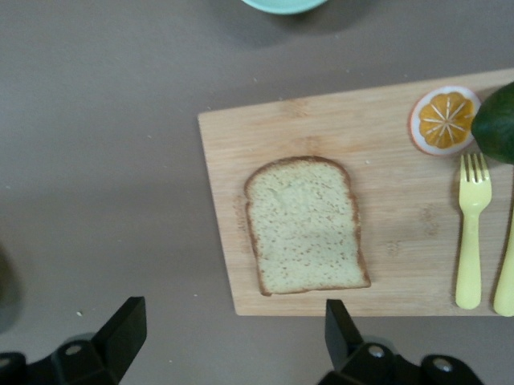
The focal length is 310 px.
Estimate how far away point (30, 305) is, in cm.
45.2
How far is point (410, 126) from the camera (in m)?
0.272
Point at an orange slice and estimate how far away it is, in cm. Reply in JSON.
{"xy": [442, 118], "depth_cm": 26.3}
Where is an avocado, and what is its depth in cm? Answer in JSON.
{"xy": [493, 122], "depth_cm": 22.2}
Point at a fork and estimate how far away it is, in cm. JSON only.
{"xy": [475, 192], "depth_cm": 27.1}
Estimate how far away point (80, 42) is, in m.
0.321
